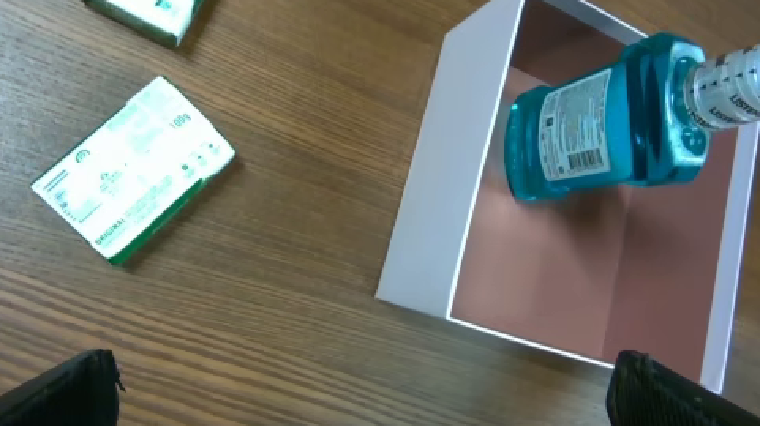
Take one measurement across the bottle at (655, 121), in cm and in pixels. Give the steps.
True size ≈ 7.4 cm
Opposite edges: (645, 40), (663, 184)
Size in the image = √((663 - 645)² + (184 - 40)²) = 145 px
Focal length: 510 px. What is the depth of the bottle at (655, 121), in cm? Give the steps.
Distance = focal length · true size / size in the image = 510 · 7.4 / 145 = 26.0 cm
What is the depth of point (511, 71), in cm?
37.3
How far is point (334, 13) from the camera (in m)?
0.332
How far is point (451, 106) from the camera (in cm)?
30.8
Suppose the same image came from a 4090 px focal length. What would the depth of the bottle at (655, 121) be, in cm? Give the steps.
Distance = focal length · true size / size in the image = 4090 · 7.4 / 145 = 208.7 cm
